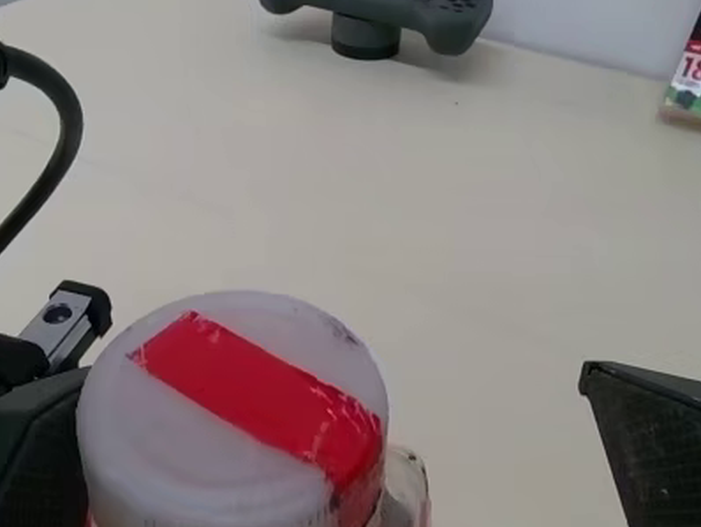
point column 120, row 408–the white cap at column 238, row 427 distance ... 1.5 centimetres
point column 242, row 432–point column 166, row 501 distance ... 1.2 centimetres
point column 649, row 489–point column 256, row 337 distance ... 5.2 centimetres
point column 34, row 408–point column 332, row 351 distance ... 3.8 centimetres
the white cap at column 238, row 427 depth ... 8.1 centimetres
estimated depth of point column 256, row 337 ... 9.3 centimetres
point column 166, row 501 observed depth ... 7.2 centimetres
